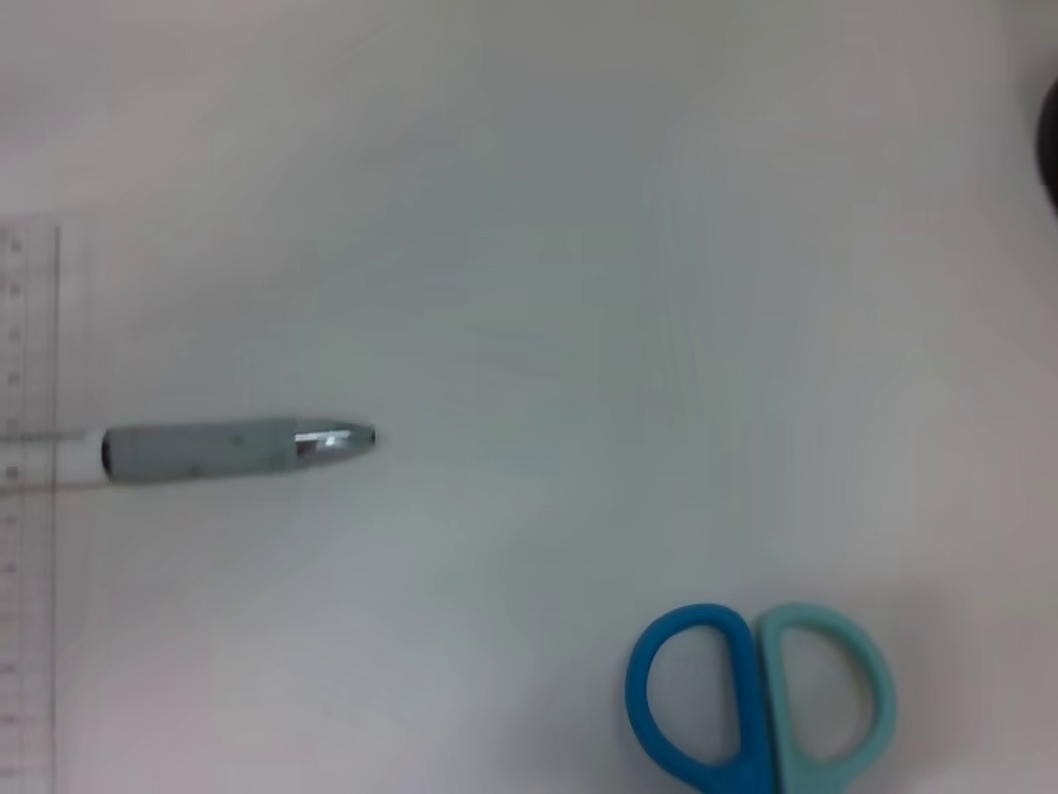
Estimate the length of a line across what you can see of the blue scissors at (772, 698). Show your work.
Physical size ≈ 5.4 cm
Endpoints: (625, 698), (895, 698)
Size in the image = 895 − 625 = 270 px
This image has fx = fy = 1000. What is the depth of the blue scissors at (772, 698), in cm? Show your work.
Depth = focal length × physical size / size in the image = 1000 × 5.4 / 270 = 20.0 cm
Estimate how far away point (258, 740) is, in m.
0.20
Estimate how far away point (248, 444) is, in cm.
21.4
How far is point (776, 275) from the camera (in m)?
0.23
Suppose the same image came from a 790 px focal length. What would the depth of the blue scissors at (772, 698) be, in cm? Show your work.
Depth = focal length × physical size / size in the image = 790 × 5.4 / 270 = 15.8 cm
